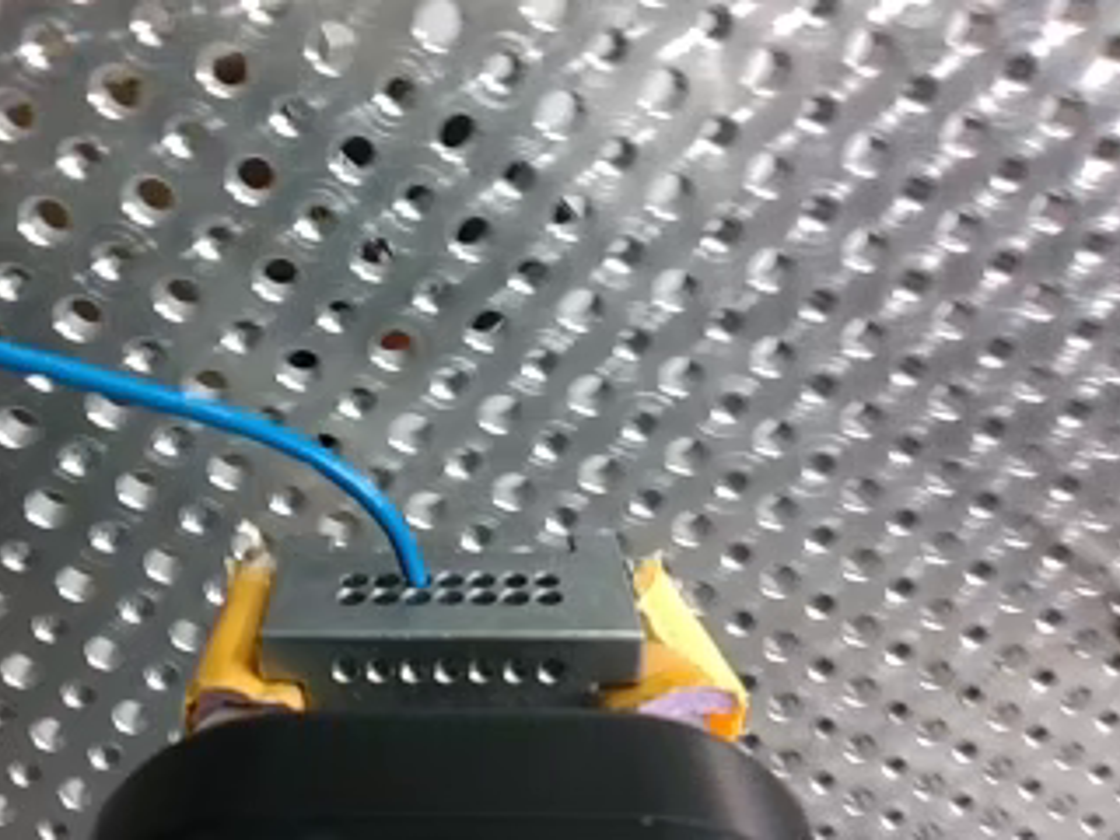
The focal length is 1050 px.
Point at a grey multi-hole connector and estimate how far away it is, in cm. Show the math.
Position in the image: (519, 635)
Edges: (263, 628), (634, 619)
Span in pixels = sqrt((634 - 263)^2 + (628 - 619)^2) = 371 px
Actual span ≈ 4.0 cm
Distance = focal length * actual span / span in pixels = 1050 * 4.0 / 371 = 11.3 cm
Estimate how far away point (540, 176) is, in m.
0.207
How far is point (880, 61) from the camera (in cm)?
20.3
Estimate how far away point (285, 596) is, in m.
0.120
